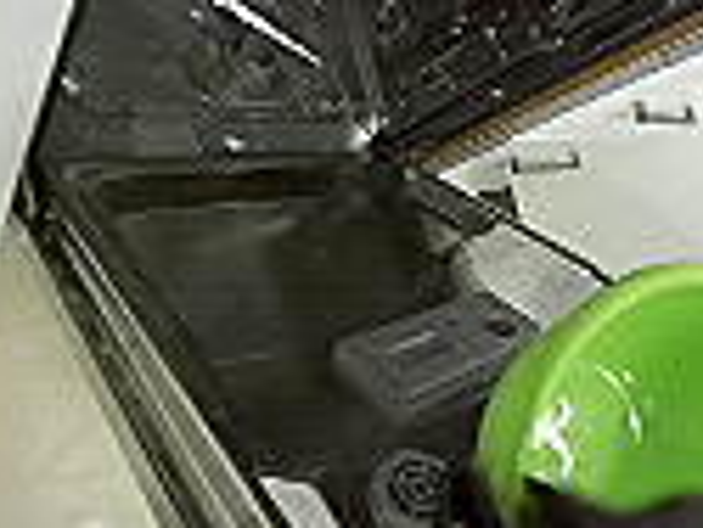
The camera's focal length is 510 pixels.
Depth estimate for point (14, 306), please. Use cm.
77.2 cm

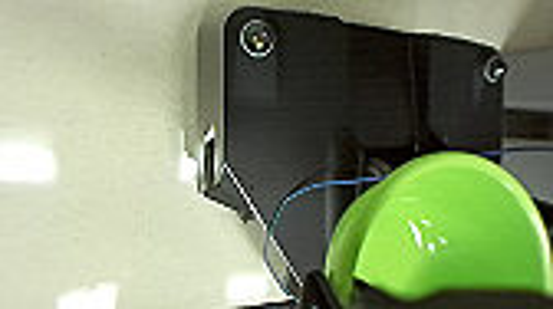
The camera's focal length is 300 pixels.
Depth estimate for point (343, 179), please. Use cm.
51.7 cm

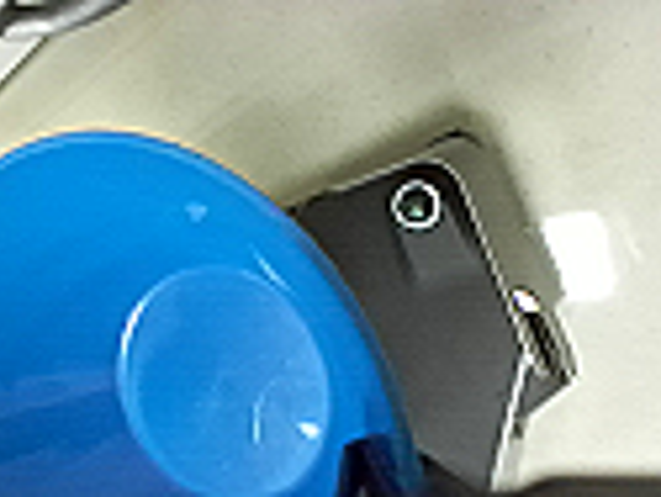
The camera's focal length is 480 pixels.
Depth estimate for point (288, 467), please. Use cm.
17.8 cm

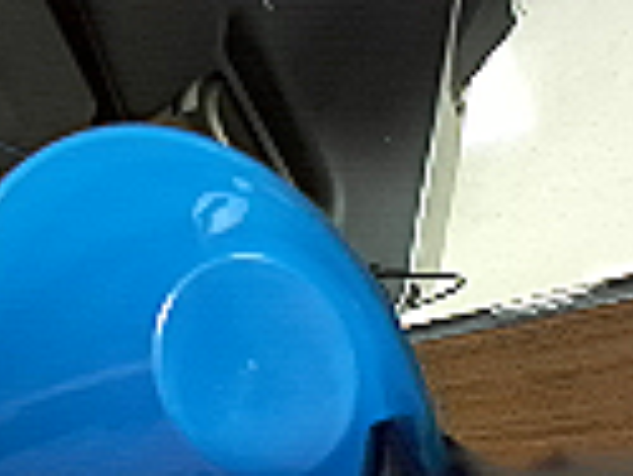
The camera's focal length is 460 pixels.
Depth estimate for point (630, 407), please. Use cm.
75.6 cm

